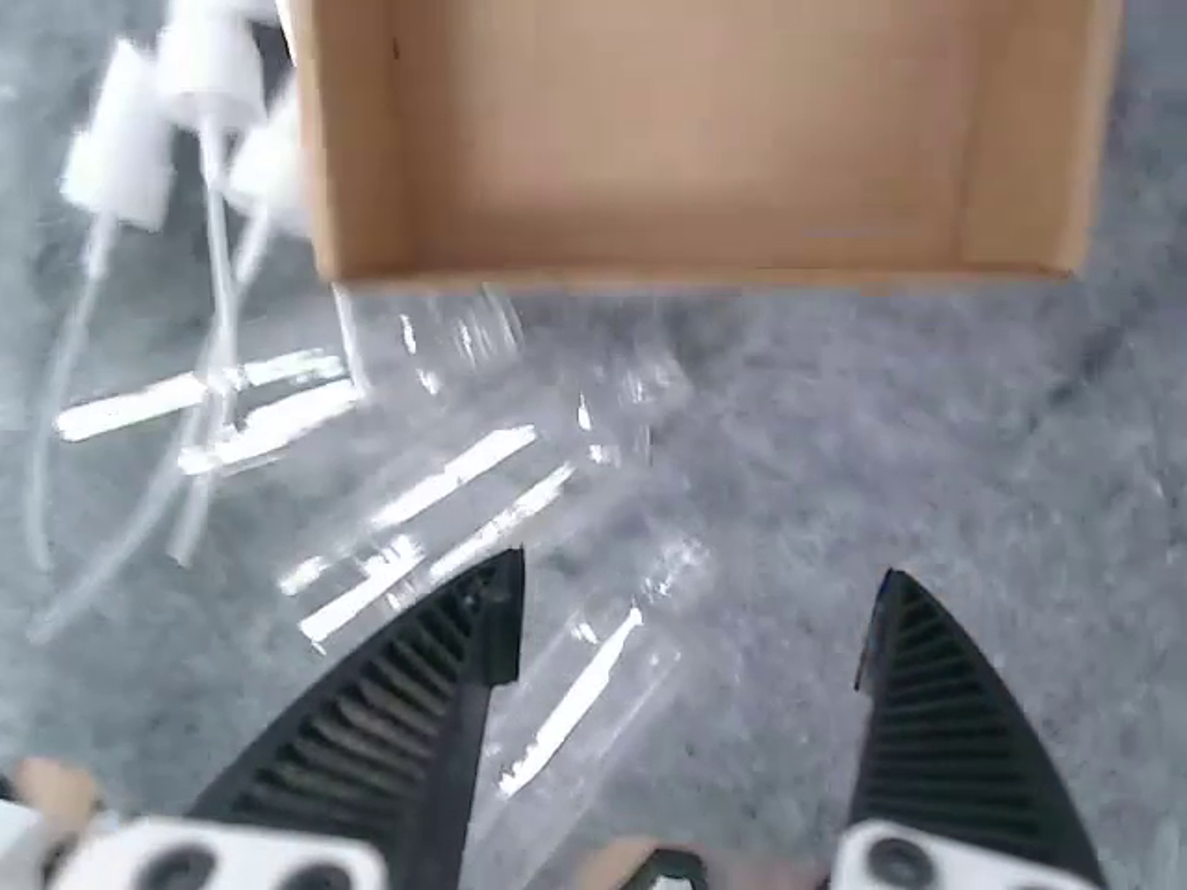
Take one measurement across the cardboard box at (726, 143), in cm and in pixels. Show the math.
True size: about 16.3 cm
Opposite edges: (303, 143), (1102, 143)
Size in pixels = 1102 - 303 = 799 px
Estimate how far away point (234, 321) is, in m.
0.235
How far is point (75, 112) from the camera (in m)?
0.225
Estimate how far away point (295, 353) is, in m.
0.237
